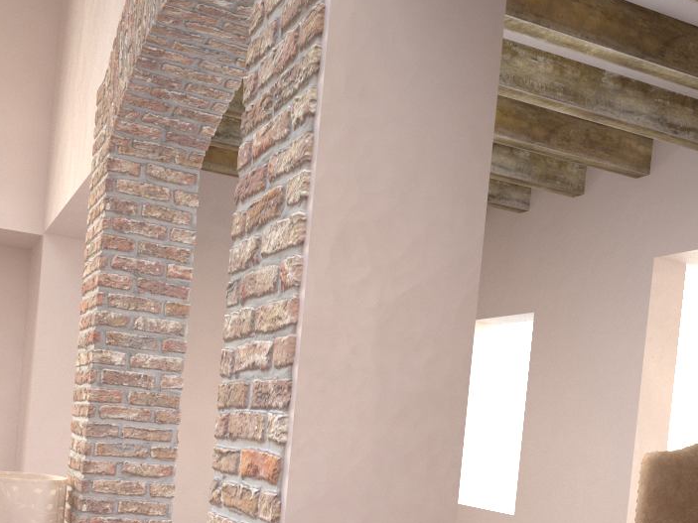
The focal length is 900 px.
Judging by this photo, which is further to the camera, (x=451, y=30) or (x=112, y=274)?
(x=112, y=274)

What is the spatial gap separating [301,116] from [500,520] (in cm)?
453

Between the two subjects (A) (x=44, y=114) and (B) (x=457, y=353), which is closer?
(B) (x=457, y=353)

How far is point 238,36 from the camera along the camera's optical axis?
333 centimetres

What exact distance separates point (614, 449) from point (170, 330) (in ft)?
8.62

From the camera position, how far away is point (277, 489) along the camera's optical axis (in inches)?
66.3

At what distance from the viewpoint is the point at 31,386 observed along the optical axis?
573 cm

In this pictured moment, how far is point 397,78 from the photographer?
187 cm

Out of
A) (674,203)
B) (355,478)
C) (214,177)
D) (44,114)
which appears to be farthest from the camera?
(214,177)

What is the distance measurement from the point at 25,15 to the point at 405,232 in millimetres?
4992

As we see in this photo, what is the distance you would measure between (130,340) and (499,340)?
268 inches

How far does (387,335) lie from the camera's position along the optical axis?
179cm

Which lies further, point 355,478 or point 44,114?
point 44,114

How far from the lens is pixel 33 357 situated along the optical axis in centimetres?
578

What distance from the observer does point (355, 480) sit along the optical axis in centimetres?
172

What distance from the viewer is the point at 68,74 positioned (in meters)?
5.47

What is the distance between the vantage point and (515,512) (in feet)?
18.5

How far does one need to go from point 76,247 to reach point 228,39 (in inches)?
118

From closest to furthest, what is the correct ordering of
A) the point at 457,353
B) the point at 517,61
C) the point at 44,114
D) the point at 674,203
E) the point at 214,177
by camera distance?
the point at 457,353
the point at 517,61
the point at 674,203
the point at 44,114
the point at 214,177

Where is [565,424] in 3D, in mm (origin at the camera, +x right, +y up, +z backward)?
(1309, -972, -5396)

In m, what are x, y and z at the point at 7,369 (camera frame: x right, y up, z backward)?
(-2.43, -0.75, -6.35)

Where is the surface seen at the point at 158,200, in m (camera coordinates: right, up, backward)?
(-0.80, 0.24, -3.92)

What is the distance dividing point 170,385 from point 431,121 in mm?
2276
